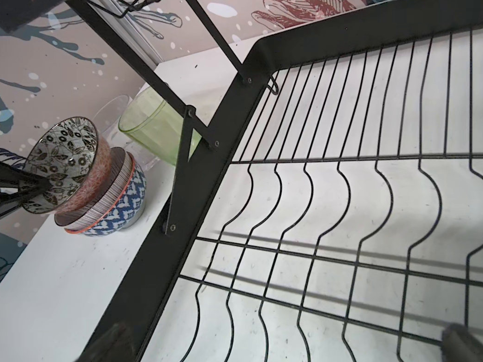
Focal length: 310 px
whats the distance gripper tips -> the top bowl at <63, 163>
Answer in centimeters. Digits only.

41

